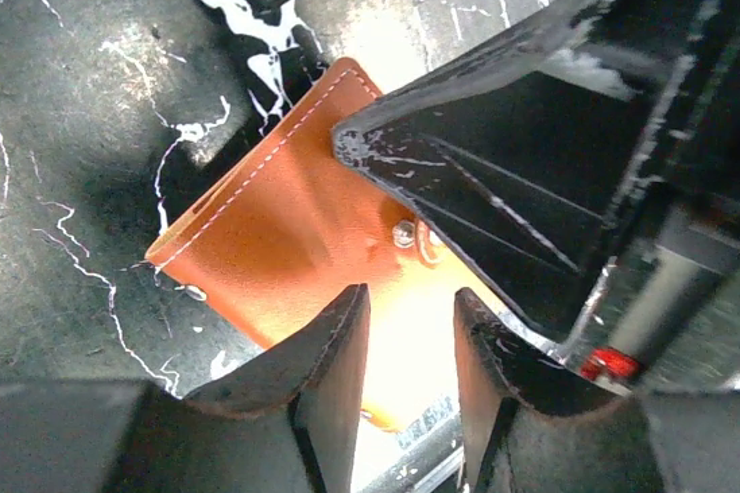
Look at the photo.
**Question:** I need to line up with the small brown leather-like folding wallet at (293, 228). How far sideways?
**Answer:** 0.033 meters to the left

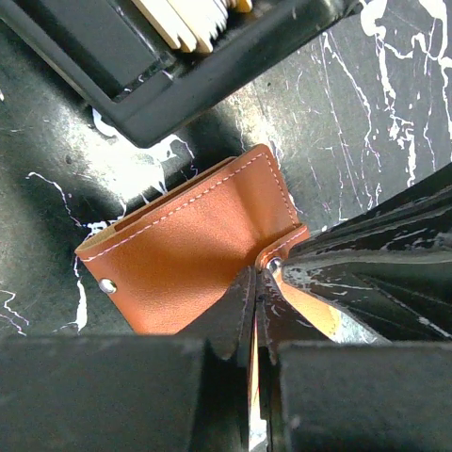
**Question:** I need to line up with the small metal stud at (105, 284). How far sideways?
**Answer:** 0.050 meters to the left

